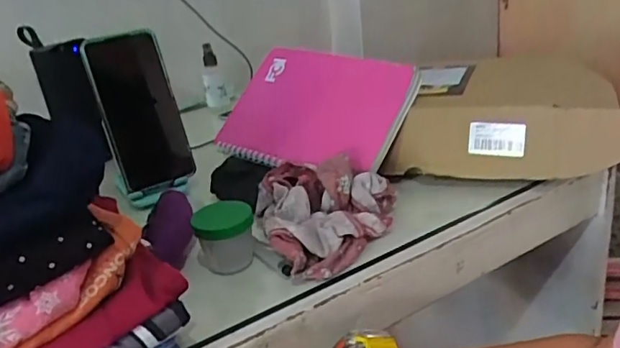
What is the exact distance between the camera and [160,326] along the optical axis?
32.8cm

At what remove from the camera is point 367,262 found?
0.437 metres

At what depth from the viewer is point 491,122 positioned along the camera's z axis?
509 millimetres

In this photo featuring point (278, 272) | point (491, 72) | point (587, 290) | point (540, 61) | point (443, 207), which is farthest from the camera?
point (540, 61)

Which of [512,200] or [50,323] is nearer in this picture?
[50,323]

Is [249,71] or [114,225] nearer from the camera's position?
[114,225]

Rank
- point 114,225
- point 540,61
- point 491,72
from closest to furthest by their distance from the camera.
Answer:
point 114,225 < point 491,72 < point 540,61

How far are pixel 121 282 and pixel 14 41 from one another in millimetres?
566

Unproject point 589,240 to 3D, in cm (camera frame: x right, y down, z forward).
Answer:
(30.6, 7.3, 58.7)

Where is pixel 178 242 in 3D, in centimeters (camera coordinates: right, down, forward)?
(-12.2, 6.4, 49.7)

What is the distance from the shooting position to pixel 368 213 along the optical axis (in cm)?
46.2

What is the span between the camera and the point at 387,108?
28.25 inches

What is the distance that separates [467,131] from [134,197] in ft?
1.180

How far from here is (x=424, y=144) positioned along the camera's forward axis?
1.757 ft

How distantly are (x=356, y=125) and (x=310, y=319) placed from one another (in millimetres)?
376

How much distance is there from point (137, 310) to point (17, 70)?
0.596 metres

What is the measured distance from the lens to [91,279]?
31.2 cm

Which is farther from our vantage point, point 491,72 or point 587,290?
point 491,72

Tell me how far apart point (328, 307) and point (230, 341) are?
0.256 ft

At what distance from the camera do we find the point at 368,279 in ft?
1.394

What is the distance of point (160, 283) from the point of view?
336 millimetres

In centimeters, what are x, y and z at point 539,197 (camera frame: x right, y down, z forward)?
(21.8, 2.2, 50.9)

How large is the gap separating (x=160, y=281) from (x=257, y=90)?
13.63 inches
